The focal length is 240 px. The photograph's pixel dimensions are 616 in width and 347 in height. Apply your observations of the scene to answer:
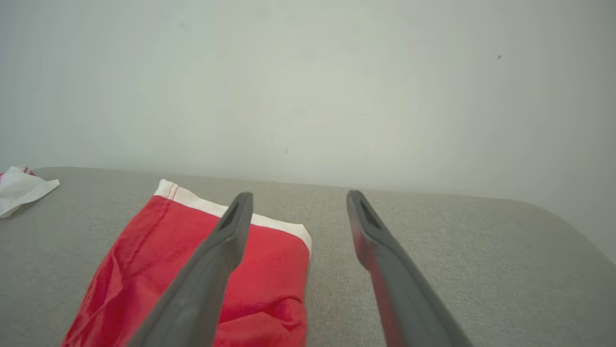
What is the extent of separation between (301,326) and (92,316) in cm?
14.4

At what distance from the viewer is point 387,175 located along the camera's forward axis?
52.7cm

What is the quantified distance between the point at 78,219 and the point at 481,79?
680mm

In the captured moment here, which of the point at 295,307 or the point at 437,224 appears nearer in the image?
the point at 295,307

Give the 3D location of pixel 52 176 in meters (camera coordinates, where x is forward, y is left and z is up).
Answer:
(0.436, 0.507, 0.026)

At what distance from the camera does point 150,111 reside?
53.1 cm

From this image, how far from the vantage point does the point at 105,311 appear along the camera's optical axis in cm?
15.3

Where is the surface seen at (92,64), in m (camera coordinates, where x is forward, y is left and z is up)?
(0.497, 0.485, 0.279)

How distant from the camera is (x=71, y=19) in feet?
1.489

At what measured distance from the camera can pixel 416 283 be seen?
6.5cm

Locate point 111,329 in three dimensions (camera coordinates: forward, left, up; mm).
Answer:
(152, 135, -96)

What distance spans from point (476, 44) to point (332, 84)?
0.251m

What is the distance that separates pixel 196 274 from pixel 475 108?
1.756 ft

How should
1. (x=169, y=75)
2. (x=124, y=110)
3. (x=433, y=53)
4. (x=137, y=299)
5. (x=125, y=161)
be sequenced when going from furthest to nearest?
(x=125, y=161) > (x=124, y=110) > (x=169, y=75) > (x=433, y=53) > (x=137, y=299)

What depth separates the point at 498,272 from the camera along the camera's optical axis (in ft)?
0.809

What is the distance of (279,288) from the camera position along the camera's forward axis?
18.5 cm

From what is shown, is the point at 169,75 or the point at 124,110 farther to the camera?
the point at 124,110

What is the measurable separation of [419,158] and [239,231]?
1.608ft

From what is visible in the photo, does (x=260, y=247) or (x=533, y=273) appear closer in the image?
(x=260, y=247)

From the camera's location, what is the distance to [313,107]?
47.7 cm

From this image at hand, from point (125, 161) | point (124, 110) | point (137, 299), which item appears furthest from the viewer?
point (125, 161)

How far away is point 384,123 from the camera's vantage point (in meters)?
0.471

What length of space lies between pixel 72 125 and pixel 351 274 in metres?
0.790
